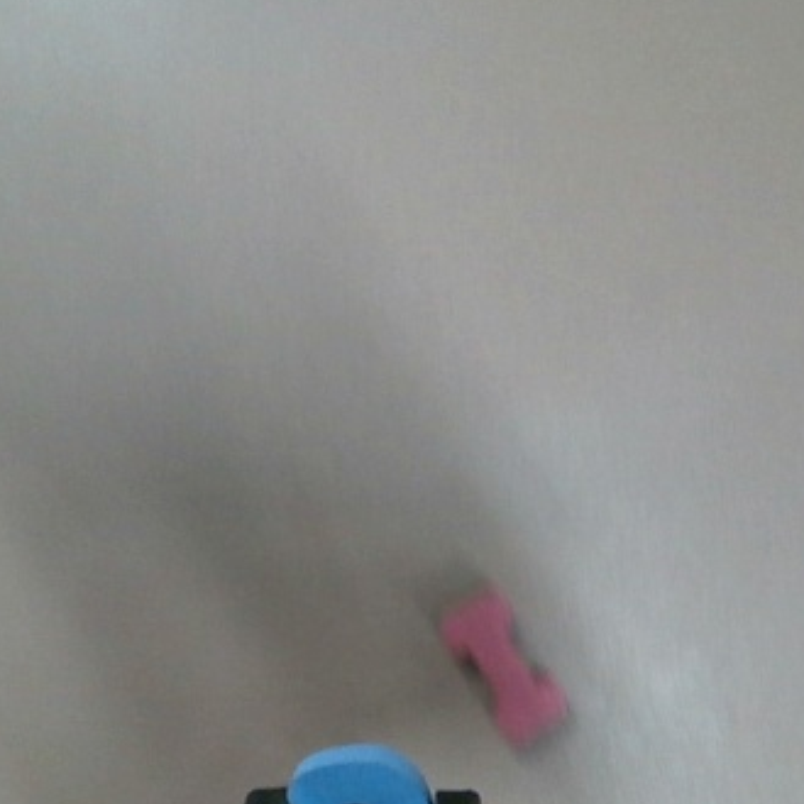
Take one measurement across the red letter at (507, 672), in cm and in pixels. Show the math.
Physical size ≈ 3.7 cm
Edge pixels: (462, 600), (547, 737)
Apparent size = sqrt((547 - 462)^2 + (737 - 600)^2) = 161 px
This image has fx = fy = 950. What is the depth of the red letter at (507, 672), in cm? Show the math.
Depth = focal length * physical size / apparent size = 950 * 3.7 / 161 = 21.8 cm
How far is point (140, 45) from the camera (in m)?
0.22
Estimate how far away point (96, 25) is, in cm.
22.4
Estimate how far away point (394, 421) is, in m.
0.22
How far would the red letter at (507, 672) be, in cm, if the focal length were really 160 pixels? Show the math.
Depth = focal length * physical size / apparent size = 160 * 3.7 / 161 = 3.7 cm
